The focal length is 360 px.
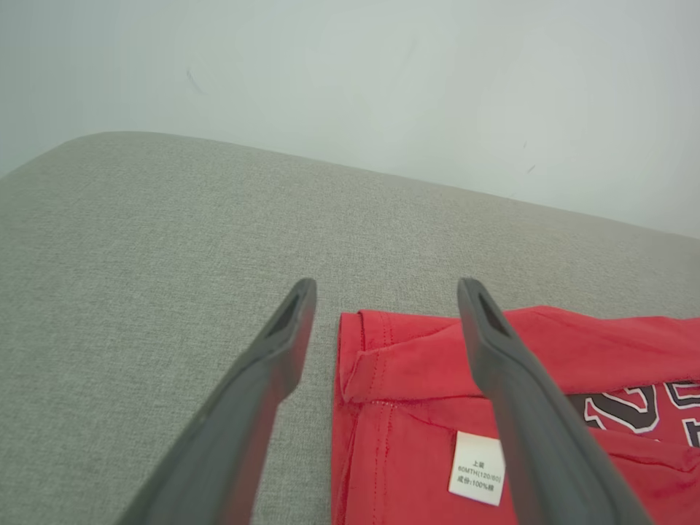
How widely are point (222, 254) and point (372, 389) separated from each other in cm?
14.7

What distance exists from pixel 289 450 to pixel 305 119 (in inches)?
19.80

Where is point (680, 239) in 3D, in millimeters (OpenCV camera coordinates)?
(486, -33, 470)

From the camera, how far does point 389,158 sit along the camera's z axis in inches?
23.46

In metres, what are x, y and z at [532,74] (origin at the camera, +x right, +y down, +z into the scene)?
(0.278, -0.289, 0.507)

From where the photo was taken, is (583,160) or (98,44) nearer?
(98,44)

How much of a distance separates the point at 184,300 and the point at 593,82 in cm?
63.7

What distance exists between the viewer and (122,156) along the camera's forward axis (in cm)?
36.4

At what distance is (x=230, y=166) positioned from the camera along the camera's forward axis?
0.372 metres

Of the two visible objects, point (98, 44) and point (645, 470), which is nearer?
point (645, 470)

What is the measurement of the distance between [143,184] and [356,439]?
28.4cm

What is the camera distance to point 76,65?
1.729 ft

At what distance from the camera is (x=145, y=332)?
210 millimetres

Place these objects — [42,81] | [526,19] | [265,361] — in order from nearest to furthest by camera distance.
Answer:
[265,361], [526,19], [42,81]

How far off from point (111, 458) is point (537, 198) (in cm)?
68.4

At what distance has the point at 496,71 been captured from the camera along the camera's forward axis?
0.509 meters

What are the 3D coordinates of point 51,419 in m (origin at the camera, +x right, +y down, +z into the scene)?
(-0.138, 0.073, 0.171)

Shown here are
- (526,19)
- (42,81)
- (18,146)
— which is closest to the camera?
(526,19)

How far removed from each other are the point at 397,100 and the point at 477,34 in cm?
14.6

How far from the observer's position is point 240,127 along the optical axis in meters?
0.574

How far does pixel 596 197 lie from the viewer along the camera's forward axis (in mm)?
627

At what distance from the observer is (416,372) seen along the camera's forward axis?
0.610 ft

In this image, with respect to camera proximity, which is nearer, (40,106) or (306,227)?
(306,227)
